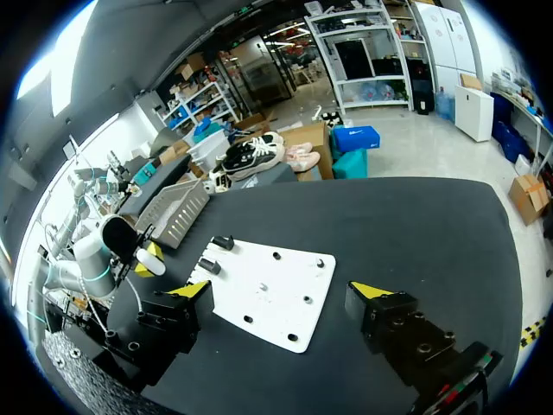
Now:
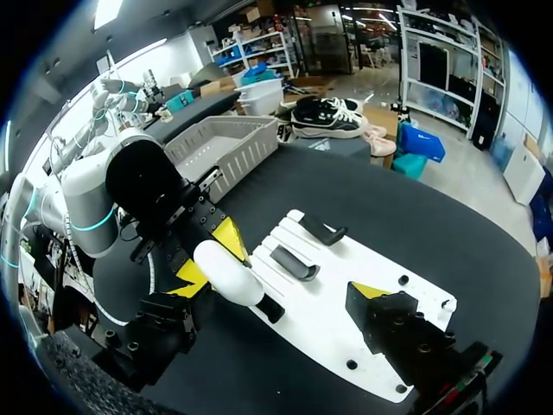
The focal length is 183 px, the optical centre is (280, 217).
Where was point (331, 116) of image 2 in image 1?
[251, 155]
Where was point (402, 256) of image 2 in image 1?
[281, 240]
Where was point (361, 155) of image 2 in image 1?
[284, 177]
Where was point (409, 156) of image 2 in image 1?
[346, 155]
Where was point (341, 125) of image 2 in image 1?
[261, 160]
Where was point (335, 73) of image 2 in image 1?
[277, 101]
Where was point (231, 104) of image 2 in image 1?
[185, 167]
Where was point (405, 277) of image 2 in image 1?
[276, 254]
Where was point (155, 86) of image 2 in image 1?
[119, 166]
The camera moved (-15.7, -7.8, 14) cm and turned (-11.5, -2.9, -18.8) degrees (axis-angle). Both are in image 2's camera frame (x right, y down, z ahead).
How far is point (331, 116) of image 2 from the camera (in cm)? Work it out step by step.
Match in image 1: (251, 155)
Lens distortion: too large to triangulate
Estimated depth ≈ 56.6 cm
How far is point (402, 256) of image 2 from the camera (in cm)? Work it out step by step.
Match in image 1: (281, 240)
Lens distortion: too large to triangulate
Estimated depth ≈ 21.3 cm
